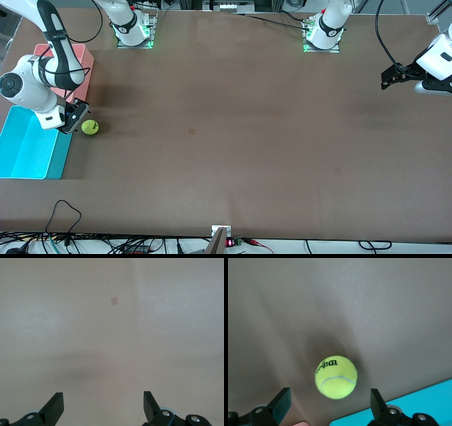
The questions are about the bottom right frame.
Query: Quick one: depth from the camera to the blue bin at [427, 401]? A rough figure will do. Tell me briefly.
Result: I'd estimate 22 centimeters.
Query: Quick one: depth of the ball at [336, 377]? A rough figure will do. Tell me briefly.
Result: I'd estimate 18 centimeters.
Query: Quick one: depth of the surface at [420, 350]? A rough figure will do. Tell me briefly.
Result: I'd estimate 24 centimeters.
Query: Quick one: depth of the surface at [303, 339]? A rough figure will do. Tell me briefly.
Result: I'd estimate 24 centimeters.
